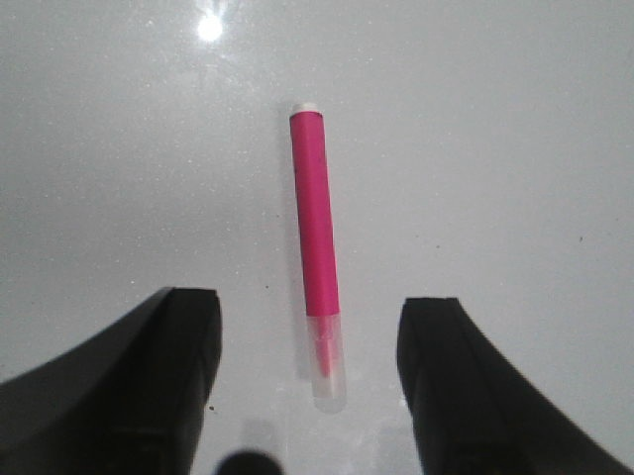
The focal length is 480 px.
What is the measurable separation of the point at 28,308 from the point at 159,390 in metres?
0.167

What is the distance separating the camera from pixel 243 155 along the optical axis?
0.759 ft

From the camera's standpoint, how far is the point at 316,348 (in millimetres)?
223

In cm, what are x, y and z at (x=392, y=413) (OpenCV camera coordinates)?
(3.5, 9.1, 22.5)

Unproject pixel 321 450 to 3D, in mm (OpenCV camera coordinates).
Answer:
(2, 106, 220)

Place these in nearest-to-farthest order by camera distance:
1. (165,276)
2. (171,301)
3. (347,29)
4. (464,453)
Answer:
(464,453) → (171,301) → (165,276) → (347,29)

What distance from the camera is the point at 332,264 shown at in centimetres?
21.8

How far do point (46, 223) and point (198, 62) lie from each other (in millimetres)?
101

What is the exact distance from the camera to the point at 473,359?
0.091 metres

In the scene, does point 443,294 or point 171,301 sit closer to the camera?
point 171,301

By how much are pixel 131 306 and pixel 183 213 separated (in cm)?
4.7

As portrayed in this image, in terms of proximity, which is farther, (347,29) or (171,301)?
(347,29)

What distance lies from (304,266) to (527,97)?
143 millimetres

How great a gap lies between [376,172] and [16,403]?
0.189m

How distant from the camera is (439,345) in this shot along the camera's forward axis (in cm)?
9.5

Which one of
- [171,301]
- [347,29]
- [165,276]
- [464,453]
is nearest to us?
[464,453]

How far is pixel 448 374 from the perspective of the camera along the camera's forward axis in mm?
87

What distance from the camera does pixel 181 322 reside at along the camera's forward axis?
10.0 centimetres

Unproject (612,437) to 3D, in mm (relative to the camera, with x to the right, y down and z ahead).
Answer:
(141, 107, 234)

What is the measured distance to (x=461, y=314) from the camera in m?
0.106

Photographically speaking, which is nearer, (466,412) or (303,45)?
(466,412)

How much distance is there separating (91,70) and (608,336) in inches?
10.97

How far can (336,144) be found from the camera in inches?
9.31
